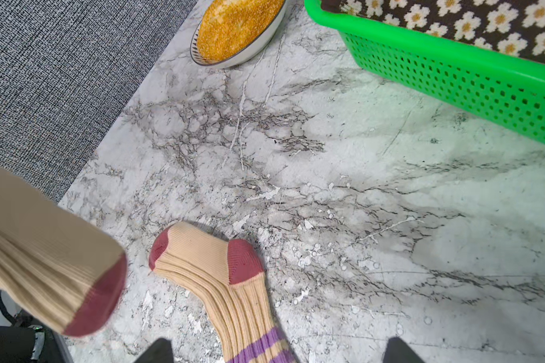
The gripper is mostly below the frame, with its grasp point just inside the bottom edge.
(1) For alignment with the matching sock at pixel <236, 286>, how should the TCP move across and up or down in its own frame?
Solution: left 48 mm, then down 120 mm
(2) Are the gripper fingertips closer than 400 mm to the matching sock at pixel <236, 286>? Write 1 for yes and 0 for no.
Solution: 1
